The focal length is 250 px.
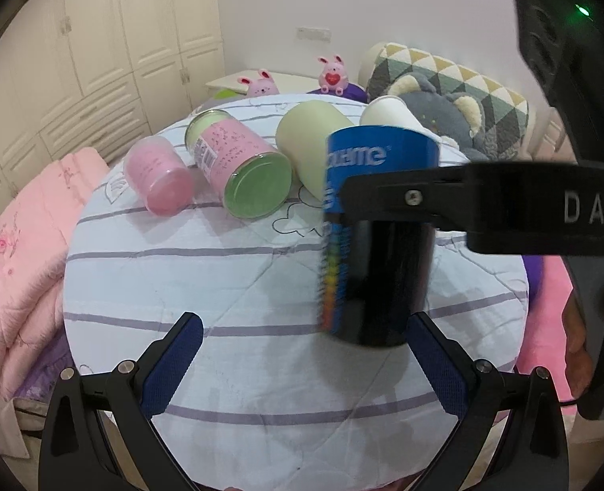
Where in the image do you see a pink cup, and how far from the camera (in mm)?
(159,176), 186 mm

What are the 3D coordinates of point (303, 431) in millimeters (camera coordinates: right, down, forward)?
(1, 108, 113)

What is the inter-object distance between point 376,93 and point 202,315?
101.5 cm

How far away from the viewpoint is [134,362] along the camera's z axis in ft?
0.220

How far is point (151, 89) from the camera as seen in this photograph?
1278 mm

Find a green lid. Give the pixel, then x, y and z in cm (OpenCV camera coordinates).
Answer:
[241,168], at (-4.5, -5.7, 17.3)

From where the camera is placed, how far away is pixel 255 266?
0.187 metres

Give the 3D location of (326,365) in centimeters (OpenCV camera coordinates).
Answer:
(1.5, 7.4, 13.9)

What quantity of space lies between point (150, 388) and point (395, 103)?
0.322 metres

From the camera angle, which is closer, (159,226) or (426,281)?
(426,281)

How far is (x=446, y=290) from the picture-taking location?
16.7 centimetres

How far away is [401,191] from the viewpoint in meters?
0.075

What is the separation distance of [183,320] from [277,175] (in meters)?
0.139

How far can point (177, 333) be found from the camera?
0.289ft

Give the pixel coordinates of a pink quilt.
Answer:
(26, 252)

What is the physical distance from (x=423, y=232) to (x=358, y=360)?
0.090 meters

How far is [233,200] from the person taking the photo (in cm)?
18.6

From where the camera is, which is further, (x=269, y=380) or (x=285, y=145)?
(x=285, y=145)

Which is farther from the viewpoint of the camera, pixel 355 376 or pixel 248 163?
pixel 248 163

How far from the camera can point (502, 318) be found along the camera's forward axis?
0.144 m
